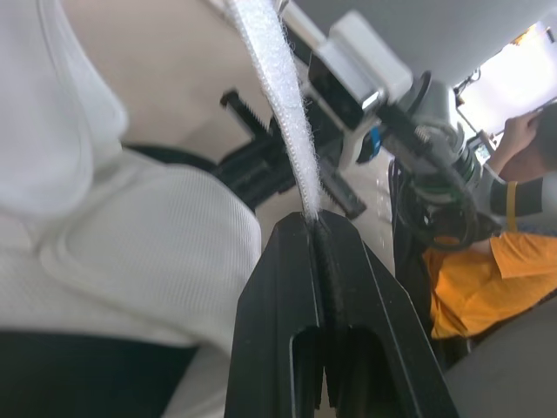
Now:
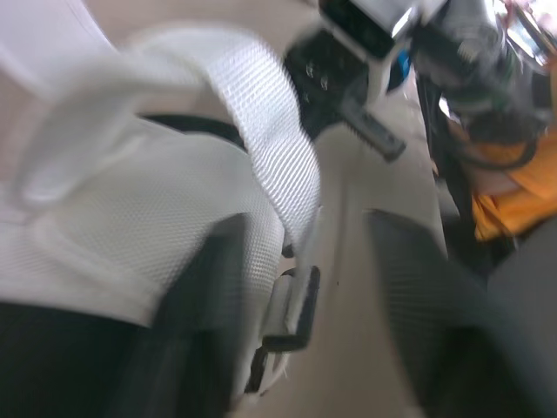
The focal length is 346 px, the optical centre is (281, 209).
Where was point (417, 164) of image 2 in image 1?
[379, 241]
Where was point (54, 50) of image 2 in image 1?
[79, 63]
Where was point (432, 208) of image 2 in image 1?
hidden
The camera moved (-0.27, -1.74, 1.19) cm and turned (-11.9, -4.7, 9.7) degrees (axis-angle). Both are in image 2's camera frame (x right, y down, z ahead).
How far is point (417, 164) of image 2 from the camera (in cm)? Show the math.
Match in image 1: (379, 241)
Lens distortion: small
Without the rotation = (379, 241) rotated by (11.9, 4.7, -9.7) degrees = (409, 149)
Shift in y = 149 - 164 = -15 px
Pixels from centre = 149 - 209 = -60 px
Depth = (focal length * move down - pixels from centre * move ahead) / shift = (346 * (-1.74) - (-60) * 1.19) / (-15) = (-602.04 - (-71.4)) / (-15) = -530.64 / (-15) = 35.4 cm
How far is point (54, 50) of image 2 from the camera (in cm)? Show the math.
Match in image 1: (79, 63)
Lens distortion: small
Without the rotation = (79, 63) rotated by (11.9, 4.7, -9.7) degrees = (68, 17)
Shift in y = 17 - 50 = -33 px
Pixels from centre = 17 - 209 = -192 px
Depth = (focal length * move down - pixels from centre * move ahead) / shift = (346 * (-1.74) - (-192) * 1.19) / (-33) = (-602.04 - (-228.48)) / (-33) = -373.56 / (-33) = 11.3 cm
